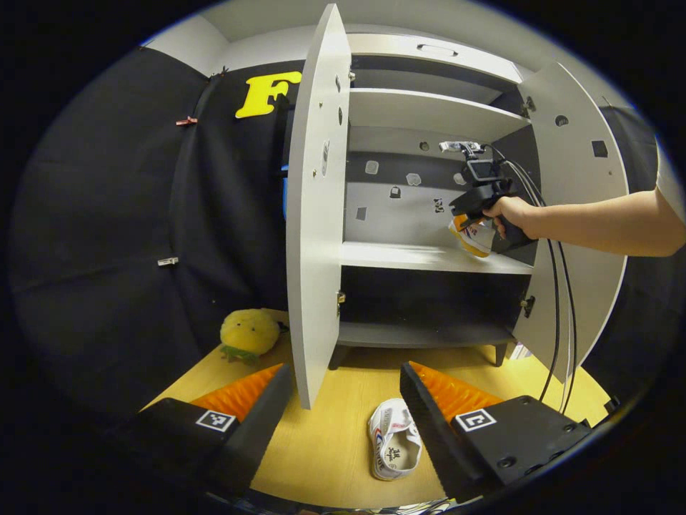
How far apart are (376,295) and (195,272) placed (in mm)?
762

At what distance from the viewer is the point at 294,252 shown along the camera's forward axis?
0.204 meters

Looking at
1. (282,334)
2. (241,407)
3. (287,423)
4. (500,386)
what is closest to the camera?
(241,407)

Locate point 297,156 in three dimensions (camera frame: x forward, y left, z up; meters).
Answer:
(0.181, 0.040, 0.101)

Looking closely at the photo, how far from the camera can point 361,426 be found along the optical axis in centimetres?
32.3

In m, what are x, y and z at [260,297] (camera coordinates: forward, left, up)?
(0.880, 0.339, -0.188)

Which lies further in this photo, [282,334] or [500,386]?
[282,334]

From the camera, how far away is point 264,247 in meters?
0.831

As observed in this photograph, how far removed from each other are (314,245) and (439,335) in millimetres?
388

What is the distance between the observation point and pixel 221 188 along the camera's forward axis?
78.3 centimetres

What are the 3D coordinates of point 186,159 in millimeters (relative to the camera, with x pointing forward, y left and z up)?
(718, 668, 475)

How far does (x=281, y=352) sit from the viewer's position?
0.566 m

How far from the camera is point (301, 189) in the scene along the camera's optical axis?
0.190m

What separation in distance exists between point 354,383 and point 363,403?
2.63 inches

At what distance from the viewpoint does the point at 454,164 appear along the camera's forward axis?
61.4 centimetres

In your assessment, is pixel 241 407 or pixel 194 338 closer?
pixel 241 407

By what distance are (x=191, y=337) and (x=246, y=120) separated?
3.665ft

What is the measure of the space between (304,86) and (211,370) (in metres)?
0.657

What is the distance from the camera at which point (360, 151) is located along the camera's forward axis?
635 millimetres

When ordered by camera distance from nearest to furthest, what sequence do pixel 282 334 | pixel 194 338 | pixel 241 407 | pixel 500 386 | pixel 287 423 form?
pixel 241 407, pixel 287 423, pixel 500 386, pixel 282 334, pixel 194 338

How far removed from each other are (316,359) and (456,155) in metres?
0.741

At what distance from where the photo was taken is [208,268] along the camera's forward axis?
84.6 centimetres

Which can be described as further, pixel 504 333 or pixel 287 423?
pixel 504 333
